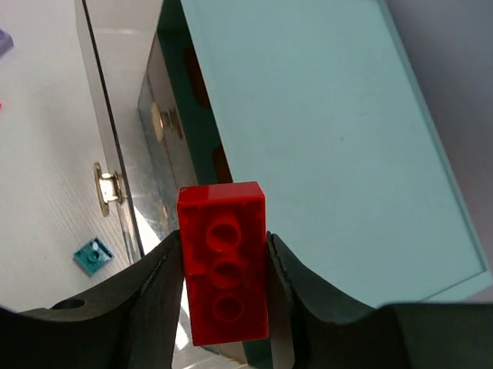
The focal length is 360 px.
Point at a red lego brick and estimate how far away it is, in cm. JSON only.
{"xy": [221, 216], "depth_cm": 12.6}
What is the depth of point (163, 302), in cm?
9.8
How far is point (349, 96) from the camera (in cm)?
32.3
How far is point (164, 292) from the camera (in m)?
0.099
